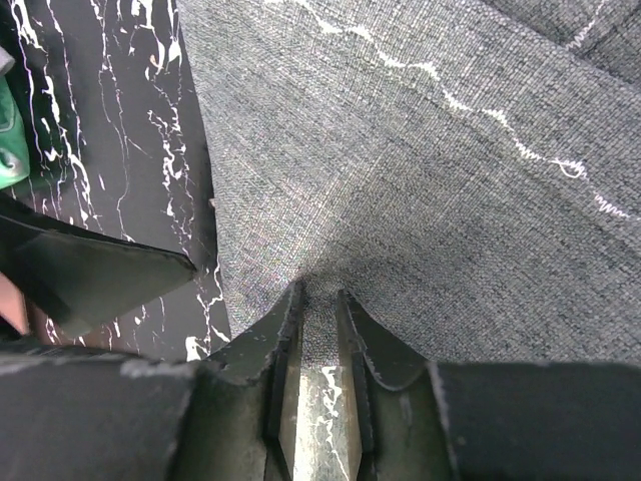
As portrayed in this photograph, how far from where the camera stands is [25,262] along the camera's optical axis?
0.174 metres

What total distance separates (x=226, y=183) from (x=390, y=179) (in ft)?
0.233

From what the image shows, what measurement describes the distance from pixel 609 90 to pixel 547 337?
0.064m

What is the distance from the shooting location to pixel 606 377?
0.033 m

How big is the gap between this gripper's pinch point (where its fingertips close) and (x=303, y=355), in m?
0.035

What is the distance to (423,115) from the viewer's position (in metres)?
0.111

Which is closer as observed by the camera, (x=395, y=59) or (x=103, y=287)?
(x=395, y=59)

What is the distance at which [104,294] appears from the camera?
186 mm

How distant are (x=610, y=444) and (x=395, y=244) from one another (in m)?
0.099

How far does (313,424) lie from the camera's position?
0.654 ft

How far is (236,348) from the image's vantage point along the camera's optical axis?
0.287 feet

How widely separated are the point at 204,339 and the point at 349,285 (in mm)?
128

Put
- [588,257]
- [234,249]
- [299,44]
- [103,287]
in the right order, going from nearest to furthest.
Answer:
[588,257] < [299,44] < [234,249] < [103,287]

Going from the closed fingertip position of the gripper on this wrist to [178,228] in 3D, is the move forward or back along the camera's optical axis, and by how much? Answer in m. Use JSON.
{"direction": "forward", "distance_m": 0.069}

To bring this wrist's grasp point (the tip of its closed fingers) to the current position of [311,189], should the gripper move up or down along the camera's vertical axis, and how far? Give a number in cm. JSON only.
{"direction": "up", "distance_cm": 3.8}

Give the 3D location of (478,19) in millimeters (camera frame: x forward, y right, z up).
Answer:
(100, 39, 58)

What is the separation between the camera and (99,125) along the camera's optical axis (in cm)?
23.5

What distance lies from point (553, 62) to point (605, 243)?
4.6 cm

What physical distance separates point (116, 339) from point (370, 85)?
0.270 metres

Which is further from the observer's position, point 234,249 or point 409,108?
point 234,249

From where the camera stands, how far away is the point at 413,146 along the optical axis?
0.115 m

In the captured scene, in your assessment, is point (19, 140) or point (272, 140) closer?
point (272, 140)

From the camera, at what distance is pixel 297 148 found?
0.445 feet

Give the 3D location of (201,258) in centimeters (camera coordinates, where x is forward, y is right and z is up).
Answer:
(21.4, -6.7, -0.7)

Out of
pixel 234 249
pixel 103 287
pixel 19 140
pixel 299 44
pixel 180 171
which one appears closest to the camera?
pixel 299 44

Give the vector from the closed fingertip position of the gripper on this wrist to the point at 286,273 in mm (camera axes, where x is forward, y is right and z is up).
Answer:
(1, -13, 9)

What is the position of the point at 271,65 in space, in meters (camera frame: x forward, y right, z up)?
(0.137, -0.018, 0.063)
